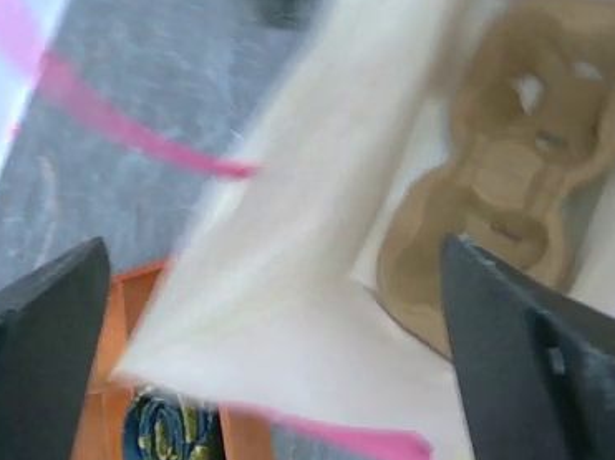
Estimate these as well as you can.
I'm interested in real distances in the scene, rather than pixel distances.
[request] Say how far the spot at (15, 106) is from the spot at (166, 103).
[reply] 0.226 m
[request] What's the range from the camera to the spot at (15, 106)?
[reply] 0.704 m
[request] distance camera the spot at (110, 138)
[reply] 0.626 m
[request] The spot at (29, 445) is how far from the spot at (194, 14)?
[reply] 0.538 m
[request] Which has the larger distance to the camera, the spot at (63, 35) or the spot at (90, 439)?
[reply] the spot at (63, 35)
